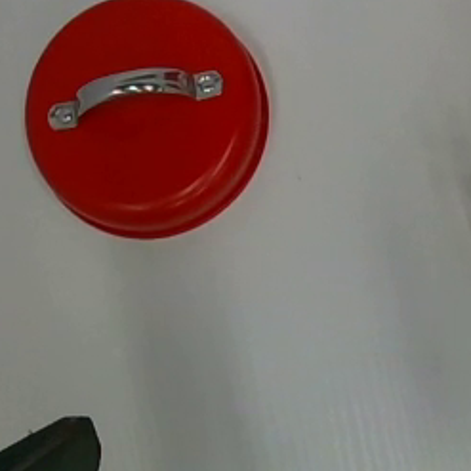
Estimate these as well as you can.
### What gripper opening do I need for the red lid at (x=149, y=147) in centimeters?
10.9 cm.

